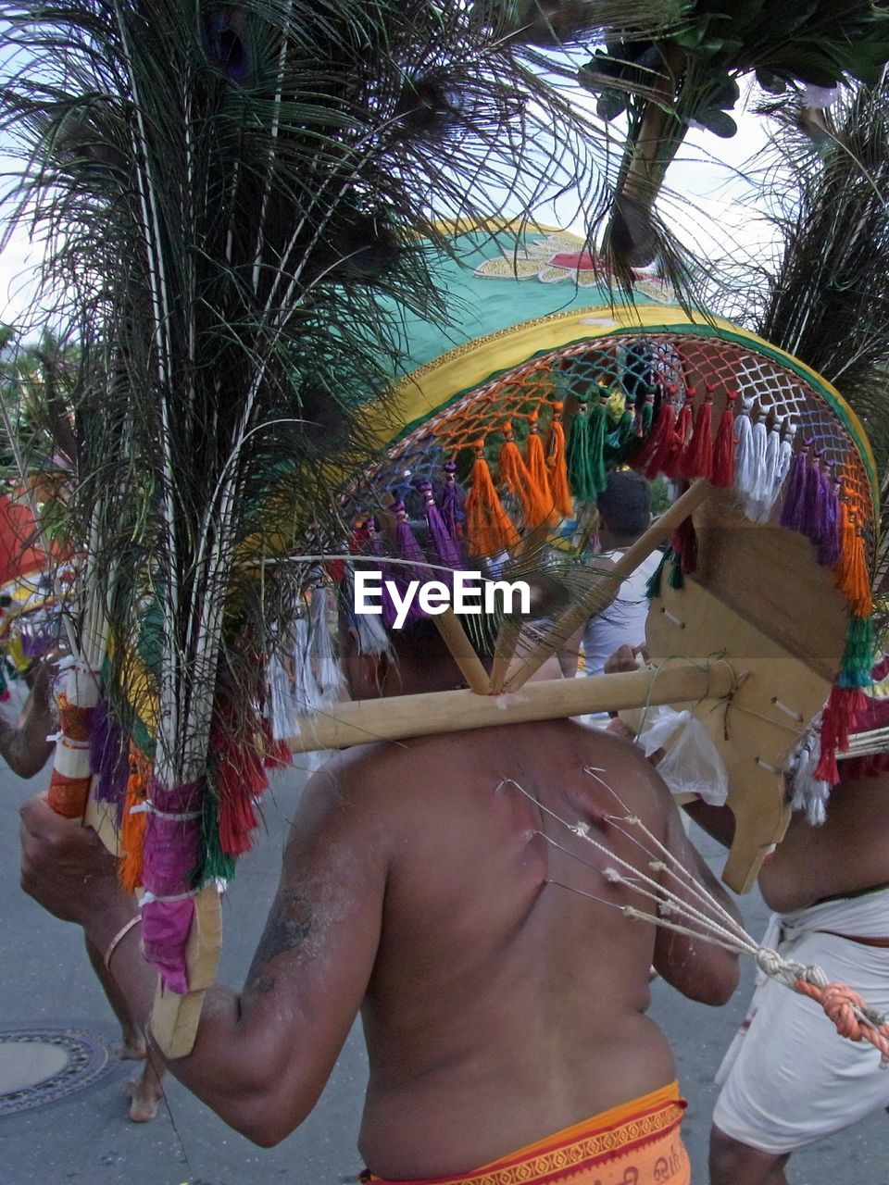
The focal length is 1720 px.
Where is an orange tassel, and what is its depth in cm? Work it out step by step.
Pixel: (133, 821)
Edges: (128, 891), (131, 742)
Size in the image = √((131 − 128)² + (891 − 742)²) = 149 px
Physical size ≈ 15.4 cm
Distance = focal length × physical size / size in the image = 1720 × 15.4 / 149 = 177.8 cm
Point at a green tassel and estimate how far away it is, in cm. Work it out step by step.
Pixel: (597, 444)
Edges: (596, 496), (599, 400)
Size in the image = √((599 − 596)² + (496 − 400)²) = 96 px
Physical size ≈ 10.7 cm
Distance = focal length × physical size / size in the image = 1720 × 10.7 / 96 = 191.7 cm
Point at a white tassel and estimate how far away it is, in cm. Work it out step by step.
Pixel: (324, 650)
Edges: (316, 588), (331, 703)
Size in the image = √((331 − 316)² + (703 − 588)²) = 116 px
Physical size ≈ 12.4 cm
Distance = focal length × physical size / size in the image = 1720 × 12.4 / 116 = 183.9 cm
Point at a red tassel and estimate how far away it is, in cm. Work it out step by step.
Pixel: (236, 786)
Edges: (229, 711), (240, 854)
Size in the image = √((240 − 229)² + (854 − 711)²) = 143 px
Physical size ≈ 14.4 cm
Distance = focal length × physical size / size in the image = 1720 × 14.4 / 143 = 173.2 cm
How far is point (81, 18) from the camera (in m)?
1.509
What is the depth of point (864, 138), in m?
2.238
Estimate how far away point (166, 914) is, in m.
1.703
